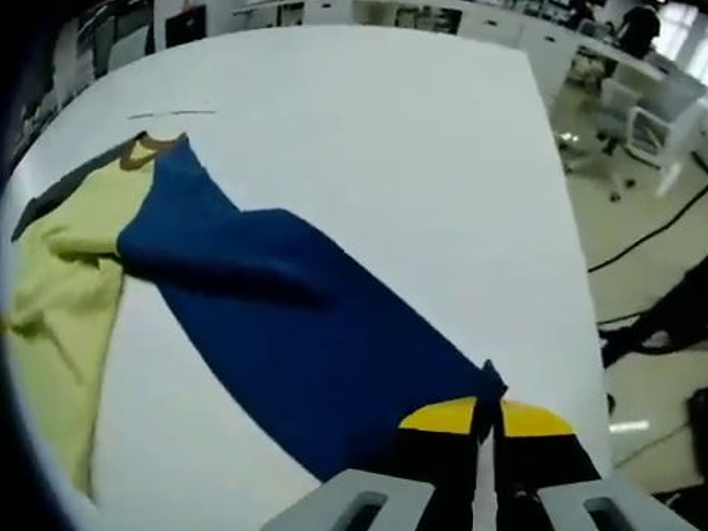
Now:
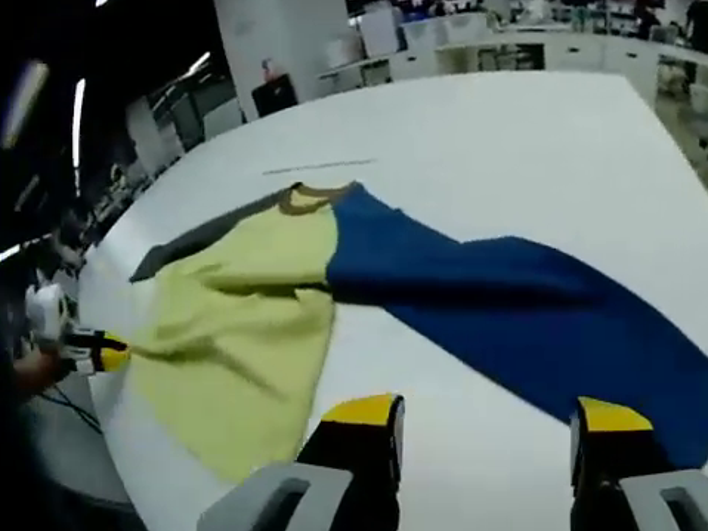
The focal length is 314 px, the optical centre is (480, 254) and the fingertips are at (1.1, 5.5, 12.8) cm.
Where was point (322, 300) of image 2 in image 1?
[114, 274]
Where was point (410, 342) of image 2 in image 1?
[167, 328]
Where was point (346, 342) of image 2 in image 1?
[124, 322]
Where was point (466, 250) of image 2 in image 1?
[233, 223]
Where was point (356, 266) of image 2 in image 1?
[142, 236]
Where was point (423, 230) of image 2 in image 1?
[216, 195]
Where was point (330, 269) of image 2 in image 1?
[121, 238]
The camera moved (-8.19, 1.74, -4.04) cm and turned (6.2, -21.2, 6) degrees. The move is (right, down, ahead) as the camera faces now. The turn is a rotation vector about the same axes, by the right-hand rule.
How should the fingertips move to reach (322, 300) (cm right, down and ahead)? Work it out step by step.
Same point in image 1: (114, 274)
Lens distortion: too large to triangulate
Estimated depth ≈ 22.9 cm
Right of the camera ≈ -12.7 cm
Down from the camera ≈ 3.7 cm
Offset = (right, down, depth) - fingertips = (-12.7, 3.7, 22.9) - (1.1, 5.5, 12.8) = (-13.8, -1.8, 10.1) cm
If I closed now, would that point be between the fingertips? no
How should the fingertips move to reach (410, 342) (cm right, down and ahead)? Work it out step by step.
Same point in image 1: (167, 328)
Lens distortion: too large to triangulate
Estimated depth ≈ 20.8 cm
Right of the camera ≈ -4.8 cm
Down from the camera ≈ 6.1 cm
Offset = (right, down, depth) - fingertips = (-4.8, 6.1, 20.8) - (1.1, 5.5, 12.8) = (-5.9, 0.6, 8.0) cm
If I closed now, would that point be between the fingertips? no
